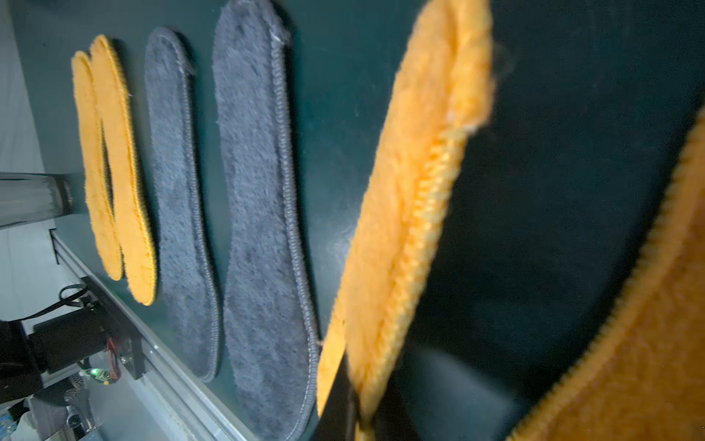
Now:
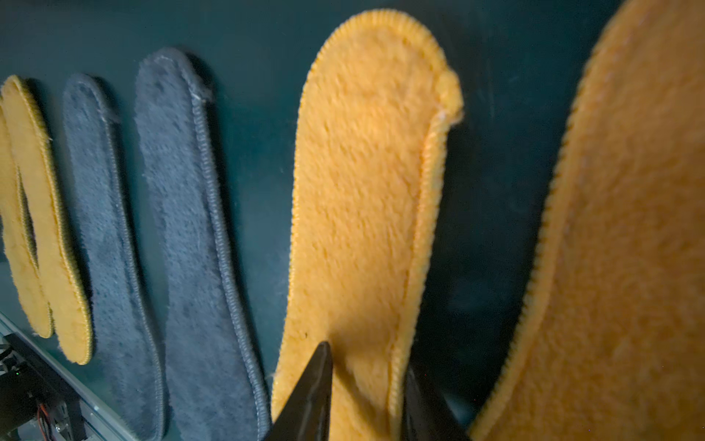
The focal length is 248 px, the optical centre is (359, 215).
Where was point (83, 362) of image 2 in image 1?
[147, 303]
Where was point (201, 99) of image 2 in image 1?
[280, 41]
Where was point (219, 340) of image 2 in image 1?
[279, 285]
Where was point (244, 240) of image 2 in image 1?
[311, 188]
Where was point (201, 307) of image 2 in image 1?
[263, 252]
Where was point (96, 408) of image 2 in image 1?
[155, 347]
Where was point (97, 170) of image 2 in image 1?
[171, 122]
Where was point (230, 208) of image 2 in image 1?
[299, 155]
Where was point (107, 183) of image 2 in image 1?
[180, 134]
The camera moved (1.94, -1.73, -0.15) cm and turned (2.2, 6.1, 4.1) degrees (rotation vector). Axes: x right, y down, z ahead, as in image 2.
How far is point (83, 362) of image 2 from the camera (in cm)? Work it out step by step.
Match in image 1: (147, 303)
Lens distortion: small, but non-square pixels can throw off triangulation
Estimated depth ≈ 23.6 cm
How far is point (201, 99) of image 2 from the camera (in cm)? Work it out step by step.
Match in image 1: (280, 41)
Lens distortion: small, but non-square pixels can throw off triangulation
Estimated depth ≈ 11.3 cm
